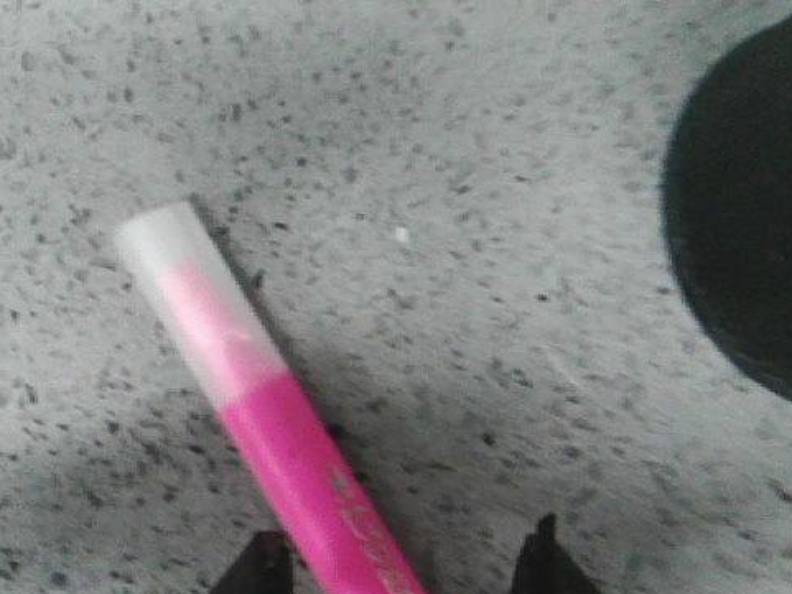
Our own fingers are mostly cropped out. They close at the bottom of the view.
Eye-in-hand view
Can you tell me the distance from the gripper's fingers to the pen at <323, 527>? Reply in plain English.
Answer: Straight-line range from the fingertips to the pen at <323, 527>: 2.8 centimetres.
